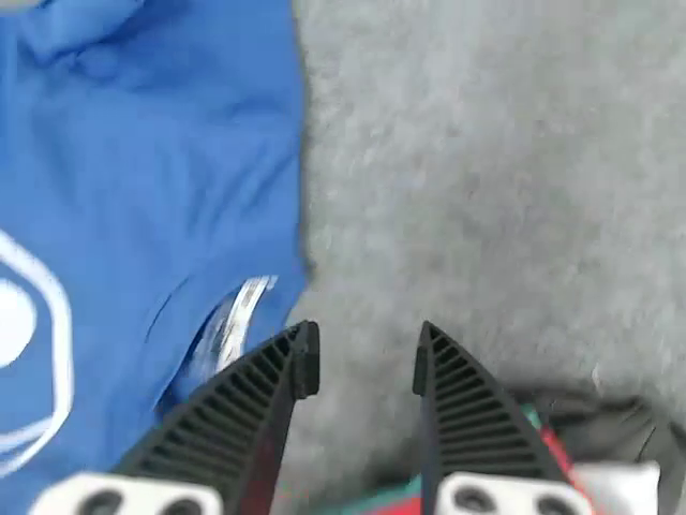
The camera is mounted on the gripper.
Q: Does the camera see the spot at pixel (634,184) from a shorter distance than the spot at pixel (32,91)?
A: no
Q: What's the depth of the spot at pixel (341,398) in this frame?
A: 9.9 in
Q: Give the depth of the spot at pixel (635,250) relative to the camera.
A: 10.8 in
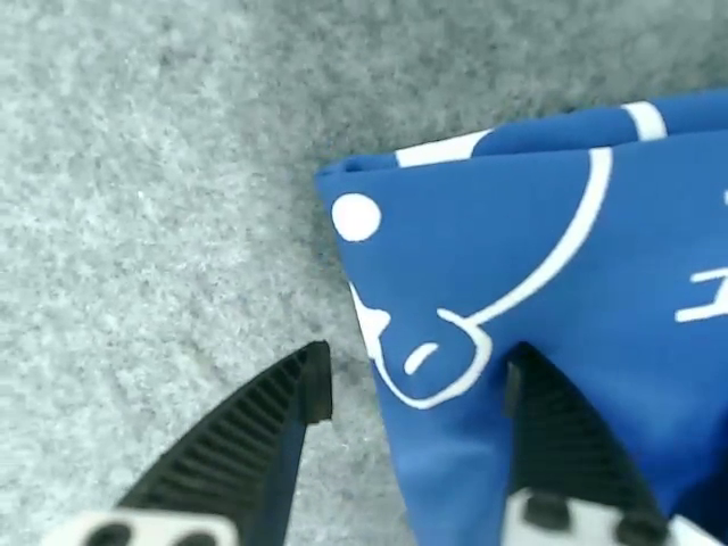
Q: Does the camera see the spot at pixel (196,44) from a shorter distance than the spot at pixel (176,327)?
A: yes
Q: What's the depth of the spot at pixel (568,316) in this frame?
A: 5.1 in
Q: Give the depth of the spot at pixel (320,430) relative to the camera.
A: 6.2 in
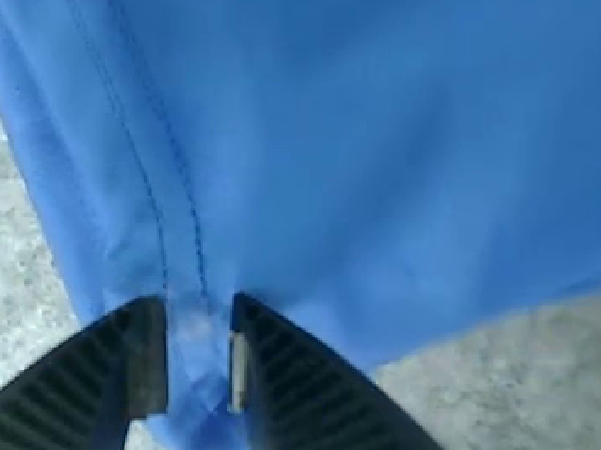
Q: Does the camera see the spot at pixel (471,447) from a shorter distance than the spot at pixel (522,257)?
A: no
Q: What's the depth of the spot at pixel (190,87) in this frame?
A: 4.5 in
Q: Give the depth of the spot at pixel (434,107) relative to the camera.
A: 4.9 in
